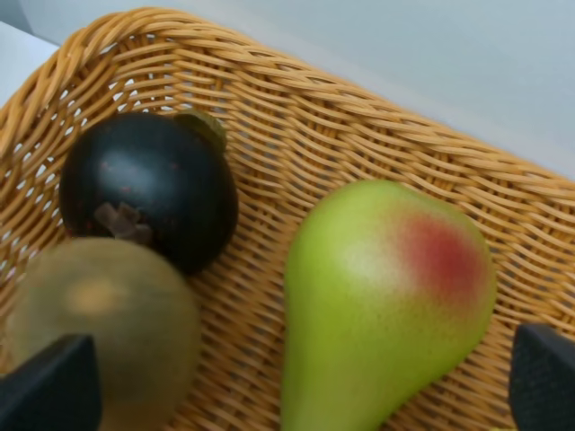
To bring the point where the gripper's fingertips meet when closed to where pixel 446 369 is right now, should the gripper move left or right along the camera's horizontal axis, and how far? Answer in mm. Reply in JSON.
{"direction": "right", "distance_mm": 48}

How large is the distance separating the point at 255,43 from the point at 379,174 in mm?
74

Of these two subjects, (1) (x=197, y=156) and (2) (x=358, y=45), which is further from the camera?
(2) (x=358, y=45)

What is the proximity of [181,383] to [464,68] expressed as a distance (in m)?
0.163

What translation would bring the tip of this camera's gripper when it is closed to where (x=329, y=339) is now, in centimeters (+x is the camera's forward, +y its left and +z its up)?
(6.1, -1.0, -1.1)

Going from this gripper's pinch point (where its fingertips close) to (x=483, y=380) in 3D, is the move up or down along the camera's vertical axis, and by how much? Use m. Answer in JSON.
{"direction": "down", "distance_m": 0.039}

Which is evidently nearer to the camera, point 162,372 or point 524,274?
point 162,372

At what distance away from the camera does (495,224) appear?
0.738 ft

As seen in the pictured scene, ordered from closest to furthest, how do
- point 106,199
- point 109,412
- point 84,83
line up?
point 109,412 → point 106,199 → point 84,83

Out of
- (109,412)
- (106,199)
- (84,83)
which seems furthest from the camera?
(84,83)

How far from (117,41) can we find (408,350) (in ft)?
0.507

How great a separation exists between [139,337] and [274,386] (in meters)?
0.089

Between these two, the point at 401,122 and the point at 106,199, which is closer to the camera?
the point at 106,199

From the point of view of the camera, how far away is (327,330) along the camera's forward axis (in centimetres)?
18.1

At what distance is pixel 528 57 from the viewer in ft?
0.687

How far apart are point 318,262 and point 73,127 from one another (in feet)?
0.340

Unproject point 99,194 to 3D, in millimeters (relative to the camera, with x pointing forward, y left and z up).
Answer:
(174, 60, 7)

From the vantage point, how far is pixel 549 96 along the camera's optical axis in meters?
0.219

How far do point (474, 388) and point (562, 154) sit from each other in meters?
0.106

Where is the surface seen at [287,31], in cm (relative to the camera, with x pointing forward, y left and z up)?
(24.2, 0.1, 8.1)

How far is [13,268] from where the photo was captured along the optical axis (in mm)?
189

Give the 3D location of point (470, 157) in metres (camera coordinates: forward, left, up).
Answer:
(0.212, -0.069, 0.023)

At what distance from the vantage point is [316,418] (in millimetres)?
187

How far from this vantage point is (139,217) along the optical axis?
172mm

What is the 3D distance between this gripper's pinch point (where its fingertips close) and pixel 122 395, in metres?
0.051

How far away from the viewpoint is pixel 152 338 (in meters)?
0.143

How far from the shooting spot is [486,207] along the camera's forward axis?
22.2 centimetres
